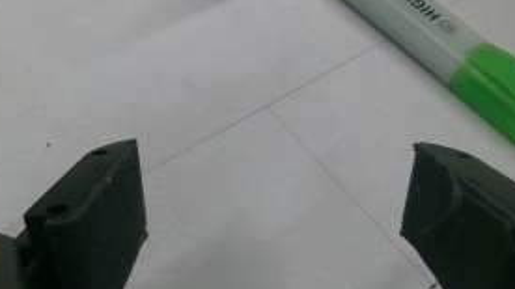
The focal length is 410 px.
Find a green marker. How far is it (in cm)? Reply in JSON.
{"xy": [502, 88], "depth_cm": 15.5}
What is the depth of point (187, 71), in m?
0.168
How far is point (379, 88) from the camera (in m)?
0.168
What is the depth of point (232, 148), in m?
0.152
